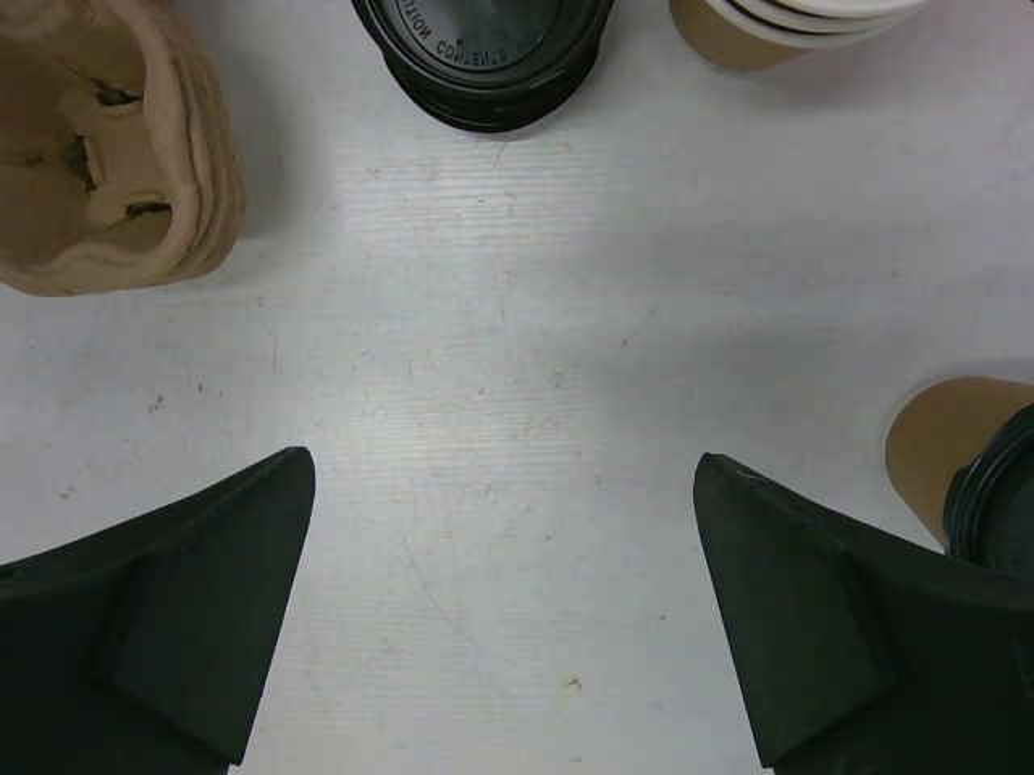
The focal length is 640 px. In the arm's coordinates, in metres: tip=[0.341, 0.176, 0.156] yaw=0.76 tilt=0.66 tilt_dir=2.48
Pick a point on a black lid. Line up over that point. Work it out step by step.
Black lid: pixel (490, 65)
Going straight down, the gripper lands at: (542, 356)
Gap right in the picture: about -0.016 m
Gap up in the picture: about 0.112 m
Picture right, in the arm's axes = (cos(yaw), sin(yaw)) = (cos(0.76), sin(0.76)) = (0.725, 0.689)
Picture up, in the arm's axes = (-sin(yaw), cos(yaw)) = (-0.689, 0.725)
Move = gap right * picture right + gap up * picture up = -0.016 * (0.725, 0.689) + 0.112 * (-0.689, 0.725) = (-0.089, 0.070) m
New position = tip + move = (0.341, 0.176) + (-0.089, 0.070) = (0.252, 0.246) m
Distance to move = sqrt((-0.089)^2 + 0.070^2) = 0.113 m
Lined up already (within 0.02 m)? 0.113 >= 0.02, so no
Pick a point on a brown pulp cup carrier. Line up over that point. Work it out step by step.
Brown pulp cup carrier: pixel (120, 173)
Going straight down, the gripper lands at: (542, 356)
Gap right in the picture: about -0.177 m
Gap up in the picture: about 0.080 m
Picture right, in the arm's axes = (cos(yaw), sin(yaw)) = (cos(0.76), sin(0.76)) = (0.725, 0.689)
Picture up, in the arm's axes = (-sin(yaw), cos(yaw)) = (-0.689, 0.725)
Move = gap right * picture right + gap up * picture up = -0.177 * (0.725, 0.689) + 0.080 * (-0.689, 0.725) = (-0.183, -0.064) m
New position = tip + move = (0.341, 0.176) + (-0.183, -0.064) = (0.158, 0.112) m
Distance to move = sqrt((-0.183)^2 + (-0.064)^2) = 0.194 m
Lined up already (within 0.02 m)? 0.194 >= 0.02, so no
